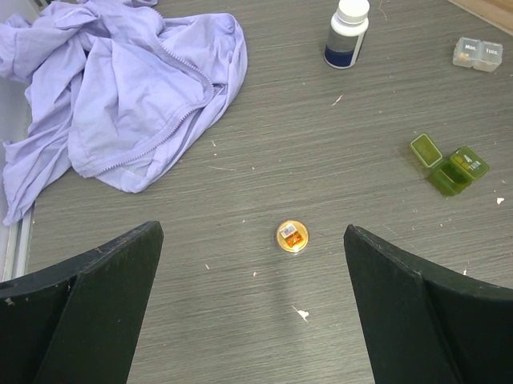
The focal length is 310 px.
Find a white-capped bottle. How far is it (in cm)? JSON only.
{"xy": [349, 22], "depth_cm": 39.7}
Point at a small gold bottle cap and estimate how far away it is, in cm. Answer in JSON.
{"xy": [291, 234], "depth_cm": 36.2}
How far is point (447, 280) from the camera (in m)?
0.080
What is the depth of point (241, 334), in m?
0.340
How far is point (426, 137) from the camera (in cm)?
38.5
